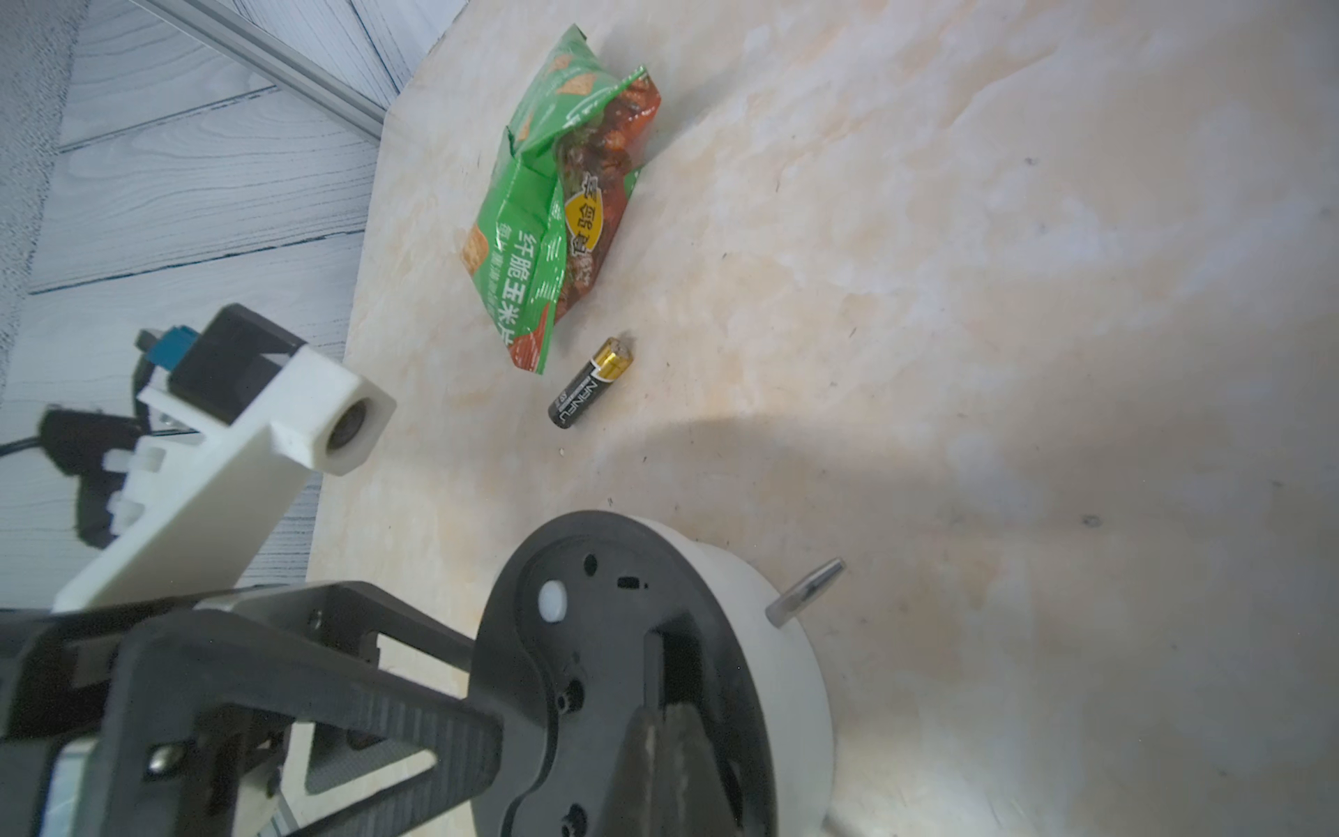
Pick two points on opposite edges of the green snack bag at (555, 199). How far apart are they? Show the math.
Physical span ≈ 5.7 cm
Opposite edges: (492, 177), (619, 222)
Span in pixels = sqrt((619 - 492)^2 + (222 - 177)^2) = 135 px
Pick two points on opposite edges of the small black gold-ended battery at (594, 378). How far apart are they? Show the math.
Physical span ≈ 5.1 cm
Opposite edges: (555, 424), (625, 344)
Span in pixels = sqrt((625 - 555)^2 + (424 - 344)^2) = 106 px
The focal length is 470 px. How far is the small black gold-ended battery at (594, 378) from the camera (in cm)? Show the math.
Distance from the camera = focal length * physical span / span in pixels = 470 * 5.1 / 106 = 22.6 cm
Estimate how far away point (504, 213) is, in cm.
18.7
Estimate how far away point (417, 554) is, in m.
0.33
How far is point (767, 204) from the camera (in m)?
0.17
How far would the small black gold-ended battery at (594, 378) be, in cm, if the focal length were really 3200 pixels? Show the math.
Distance from the camera = focal length * physical span / span in pixels = 3200 * 5.1 / 106 = 154.0 cm
